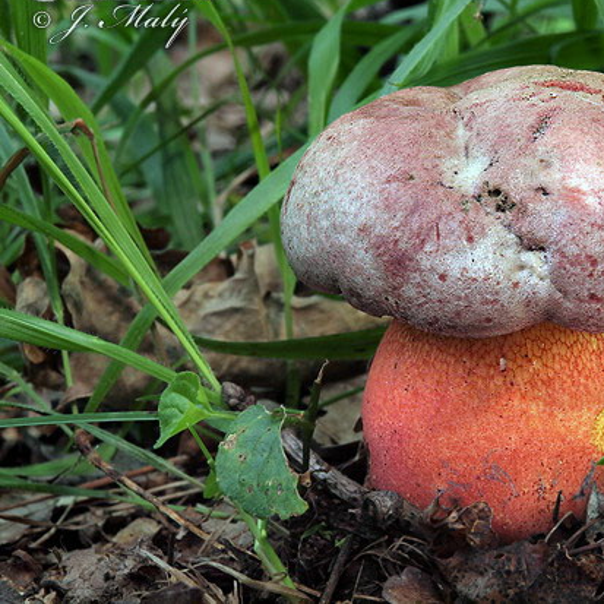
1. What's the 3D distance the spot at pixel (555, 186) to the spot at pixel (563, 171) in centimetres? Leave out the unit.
0.4
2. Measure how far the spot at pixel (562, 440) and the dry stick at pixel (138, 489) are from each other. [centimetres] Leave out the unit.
11.6
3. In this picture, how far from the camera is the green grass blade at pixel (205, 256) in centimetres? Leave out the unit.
42.9
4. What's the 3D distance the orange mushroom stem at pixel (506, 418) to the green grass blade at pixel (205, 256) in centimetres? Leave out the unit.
11.4
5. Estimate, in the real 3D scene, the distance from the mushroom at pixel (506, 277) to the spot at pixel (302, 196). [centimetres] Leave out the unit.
6.3
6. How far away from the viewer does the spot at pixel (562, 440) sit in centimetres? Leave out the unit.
37.6
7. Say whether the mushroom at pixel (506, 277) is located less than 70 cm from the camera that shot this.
yes
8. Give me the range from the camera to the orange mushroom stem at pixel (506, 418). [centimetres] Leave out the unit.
37.5
